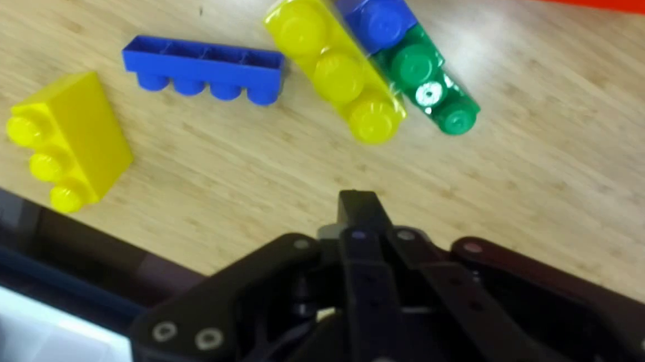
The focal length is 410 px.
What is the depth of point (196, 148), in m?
0.42
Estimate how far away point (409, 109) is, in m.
0.35
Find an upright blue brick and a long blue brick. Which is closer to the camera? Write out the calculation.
Upright blue brick: at (378, 14), depth ≈ 22.1 cm
Long blue brick: at (207, 67), depth ≈ 33.5 cm
Compare the depths: 22.1 < 33.5
Answer: upright blue brick
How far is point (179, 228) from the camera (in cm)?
49.0
